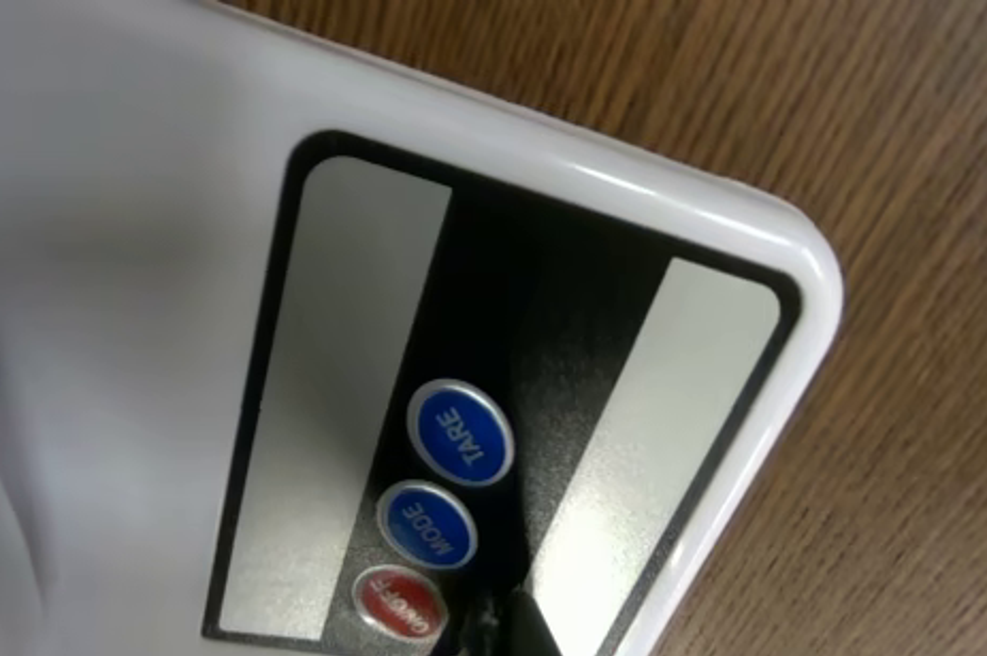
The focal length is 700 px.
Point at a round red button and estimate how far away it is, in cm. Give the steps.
Location: (399, 603)
Edge pixels: (358, 585), (442, 622)
Size in the image = √((442 - 358)² + (622 - 585)²) = 92 px
Real size ≈ 1.3 cm
Distance from the camera = focal length · real size / size in the image = 700 · 1.3 / 92 = 9.9 cm
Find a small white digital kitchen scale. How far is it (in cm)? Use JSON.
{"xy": [706, 384], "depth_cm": 8.0}
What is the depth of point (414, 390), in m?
0.08
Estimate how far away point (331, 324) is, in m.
0.07
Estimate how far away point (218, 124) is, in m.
0.06
